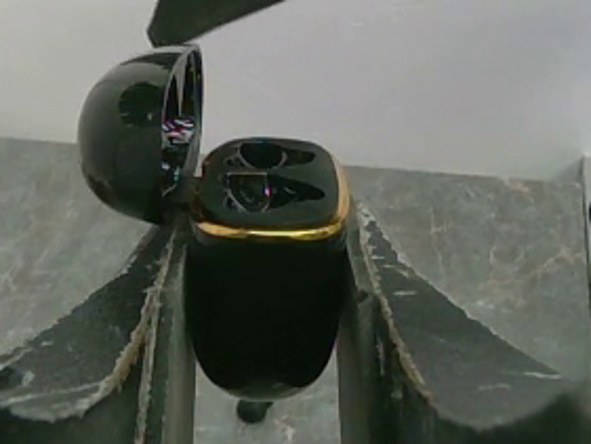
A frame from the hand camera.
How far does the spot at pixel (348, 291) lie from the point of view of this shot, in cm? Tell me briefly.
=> The spot at pixel (348, 291) sits about 11.7 centimeters away.
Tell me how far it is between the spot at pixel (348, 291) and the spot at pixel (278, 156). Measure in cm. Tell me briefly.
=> My estimate is 3.0 centimeters.
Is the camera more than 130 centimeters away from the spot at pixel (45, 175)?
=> no
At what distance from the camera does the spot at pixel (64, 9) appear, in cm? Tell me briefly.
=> Estimated at 88.4 centimeters.
